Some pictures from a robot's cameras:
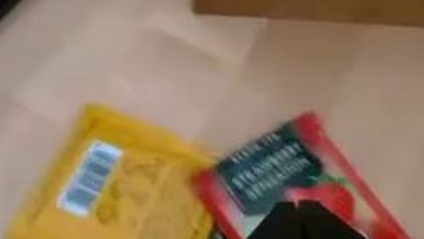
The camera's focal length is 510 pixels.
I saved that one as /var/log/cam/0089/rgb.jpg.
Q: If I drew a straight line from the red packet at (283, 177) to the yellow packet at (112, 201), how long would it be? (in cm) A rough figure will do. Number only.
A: 7
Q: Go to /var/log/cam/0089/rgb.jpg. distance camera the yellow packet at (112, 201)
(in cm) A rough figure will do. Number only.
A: 19
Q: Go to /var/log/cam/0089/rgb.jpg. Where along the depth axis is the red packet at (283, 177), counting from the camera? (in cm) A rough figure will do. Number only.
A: 21
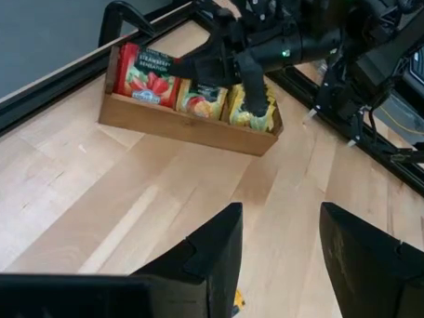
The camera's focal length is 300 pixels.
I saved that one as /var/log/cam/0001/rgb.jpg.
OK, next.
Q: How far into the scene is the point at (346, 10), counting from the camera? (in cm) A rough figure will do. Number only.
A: 29
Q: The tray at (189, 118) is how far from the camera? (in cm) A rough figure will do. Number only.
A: 40
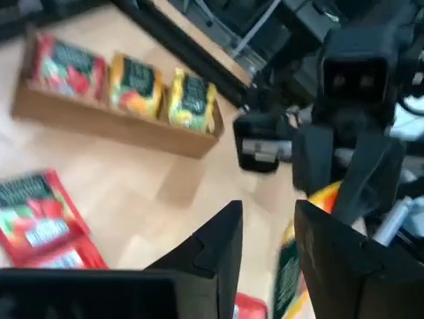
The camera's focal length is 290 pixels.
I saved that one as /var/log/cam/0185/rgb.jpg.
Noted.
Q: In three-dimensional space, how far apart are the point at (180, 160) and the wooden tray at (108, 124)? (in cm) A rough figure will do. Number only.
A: 11
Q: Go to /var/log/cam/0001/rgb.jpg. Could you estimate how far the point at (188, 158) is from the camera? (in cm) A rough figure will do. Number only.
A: 42
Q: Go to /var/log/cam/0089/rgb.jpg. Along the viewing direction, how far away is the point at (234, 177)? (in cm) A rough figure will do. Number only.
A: 20
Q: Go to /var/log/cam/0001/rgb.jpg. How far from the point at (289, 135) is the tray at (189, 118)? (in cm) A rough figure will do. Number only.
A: 22
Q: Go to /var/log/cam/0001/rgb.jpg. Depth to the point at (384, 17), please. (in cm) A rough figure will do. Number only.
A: 33
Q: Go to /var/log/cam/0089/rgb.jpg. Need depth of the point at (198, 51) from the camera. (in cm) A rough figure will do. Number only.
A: 24
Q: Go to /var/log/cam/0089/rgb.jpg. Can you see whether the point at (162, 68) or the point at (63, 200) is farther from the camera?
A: point at (162, 68)
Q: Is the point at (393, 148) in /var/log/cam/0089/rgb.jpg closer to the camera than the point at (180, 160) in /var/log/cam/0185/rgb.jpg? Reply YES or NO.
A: YES.
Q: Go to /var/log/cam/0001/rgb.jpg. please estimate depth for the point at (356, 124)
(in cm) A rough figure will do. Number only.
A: 59
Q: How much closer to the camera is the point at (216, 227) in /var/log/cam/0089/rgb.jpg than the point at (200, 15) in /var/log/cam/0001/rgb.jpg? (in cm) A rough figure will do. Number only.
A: 43
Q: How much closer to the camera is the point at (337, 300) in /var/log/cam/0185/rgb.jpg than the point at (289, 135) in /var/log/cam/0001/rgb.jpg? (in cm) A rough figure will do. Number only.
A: 48
